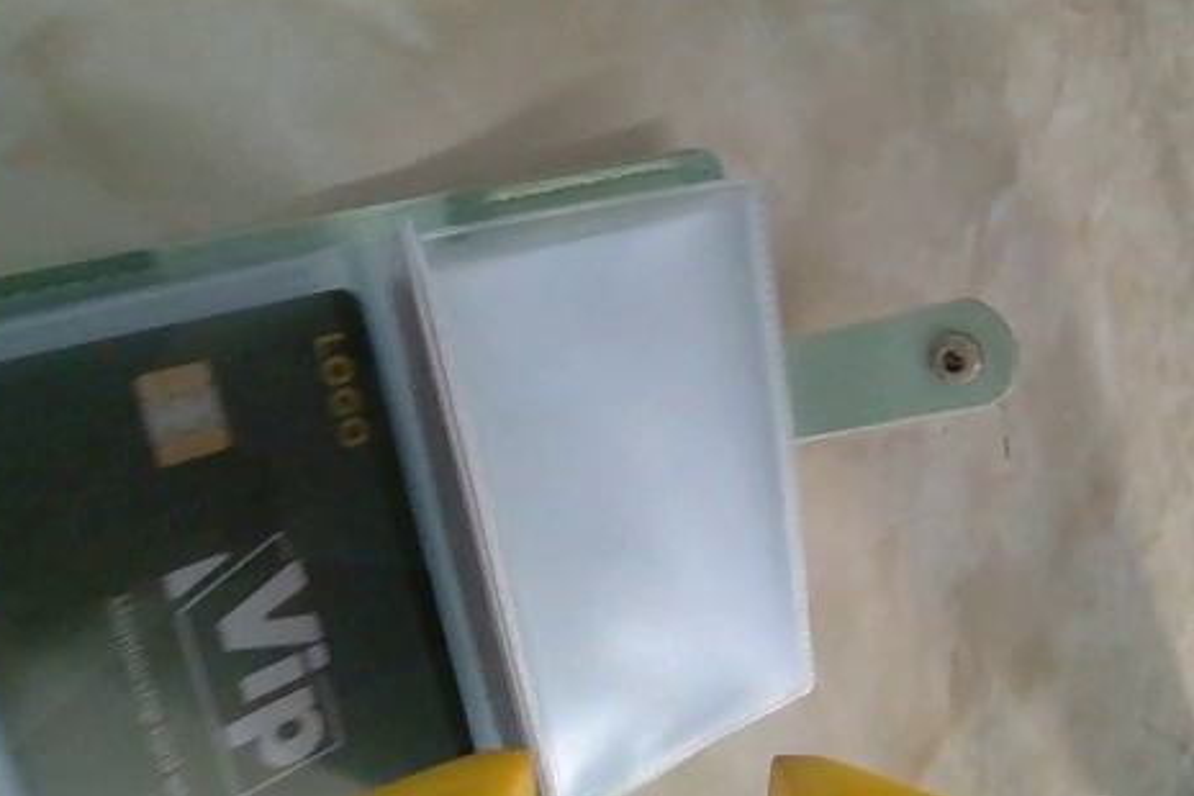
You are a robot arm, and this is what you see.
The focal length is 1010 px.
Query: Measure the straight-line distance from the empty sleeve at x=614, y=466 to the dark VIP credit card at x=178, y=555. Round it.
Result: Roughly 7cm
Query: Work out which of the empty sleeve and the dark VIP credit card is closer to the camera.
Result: The dark VIP credit card
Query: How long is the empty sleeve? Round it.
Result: Roughly 10cm
